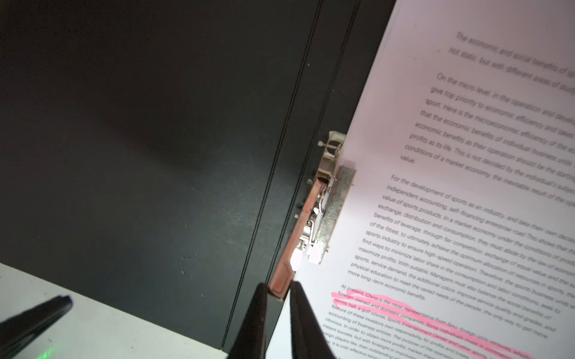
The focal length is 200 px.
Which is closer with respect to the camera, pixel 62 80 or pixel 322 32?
pixel 322 32

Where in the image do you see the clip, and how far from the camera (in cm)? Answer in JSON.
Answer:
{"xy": [334, 214], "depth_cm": 14.2}

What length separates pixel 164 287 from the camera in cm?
17.8

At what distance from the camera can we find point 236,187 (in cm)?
14.5

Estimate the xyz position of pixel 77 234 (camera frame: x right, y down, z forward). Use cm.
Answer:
(-17.5, 4.6, 17.6)

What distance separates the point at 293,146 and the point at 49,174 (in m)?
0.20

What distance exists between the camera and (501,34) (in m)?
0.10

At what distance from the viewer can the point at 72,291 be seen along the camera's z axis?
197 millimetres

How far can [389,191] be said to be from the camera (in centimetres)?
13.5

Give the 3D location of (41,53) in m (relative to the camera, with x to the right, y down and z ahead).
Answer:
(-0.164, -0.082, 0.139)

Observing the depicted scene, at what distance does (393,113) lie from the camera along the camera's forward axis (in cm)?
12.1

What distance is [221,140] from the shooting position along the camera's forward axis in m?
0.14

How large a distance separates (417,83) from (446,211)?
80 mm

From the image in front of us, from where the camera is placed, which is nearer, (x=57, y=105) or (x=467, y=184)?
(x=467, y=184)

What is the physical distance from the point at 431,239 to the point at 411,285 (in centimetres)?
3.7

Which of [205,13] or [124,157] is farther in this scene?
[124,157]

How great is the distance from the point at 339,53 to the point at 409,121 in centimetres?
5.7

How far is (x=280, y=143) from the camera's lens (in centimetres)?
13.3
